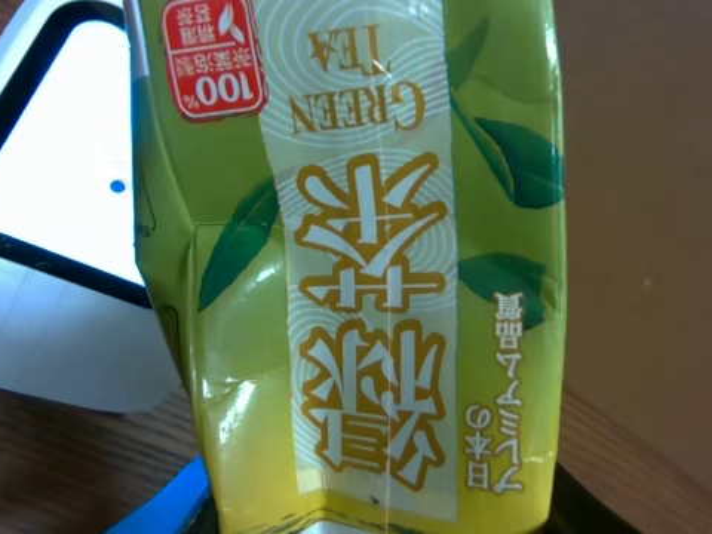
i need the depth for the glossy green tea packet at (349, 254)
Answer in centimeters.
approximately 6.5 centimeters
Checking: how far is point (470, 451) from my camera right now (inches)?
approximately 2.5 inches
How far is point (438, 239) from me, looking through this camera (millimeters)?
approximately 63 millimeters
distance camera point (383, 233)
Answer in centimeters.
approximately 6.4 centimeters
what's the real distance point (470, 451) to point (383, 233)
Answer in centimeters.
approximately 3.1 centimeters
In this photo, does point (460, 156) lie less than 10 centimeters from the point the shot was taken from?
yep
